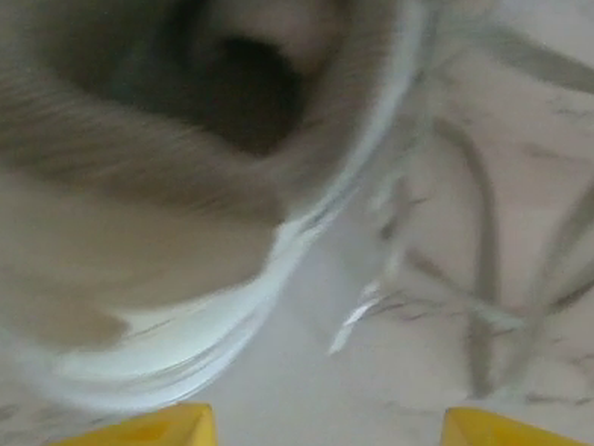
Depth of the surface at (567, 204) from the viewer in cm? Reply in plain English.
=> In this image, the depth of the surface at (567, 204) is roughly 22.8 centimeters.
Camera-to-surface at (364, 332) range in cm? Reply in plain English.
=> The distance between the lens and the surface at (364, 332) is 18.4 centimeters.
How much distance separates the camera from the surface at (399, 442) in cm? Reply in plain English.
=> Measured from the camera, the surface at (399, 442) is 17.2 centimeters away.
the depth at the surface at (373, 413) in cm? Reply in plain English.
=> From the lens, the surface at (373, 413) is about 17.4 centimeters away.
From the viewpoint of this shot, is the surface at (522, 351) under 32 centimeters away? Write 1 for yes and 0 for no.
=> 1
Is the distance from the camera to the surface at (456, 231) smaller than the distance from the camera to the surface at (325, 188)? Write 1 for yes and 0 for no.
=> 0
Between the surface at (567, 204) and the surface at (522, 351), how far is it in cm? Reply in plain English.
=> The surface at (522, 351) and the surface at (567, 204) are 6.7 centimeters apart.
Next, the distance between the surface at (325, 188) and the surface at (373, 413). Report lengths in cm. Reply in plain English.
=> Going straight from the surface at (325, 188) to the surface at (373, 413) covers 10.0 centimeters.
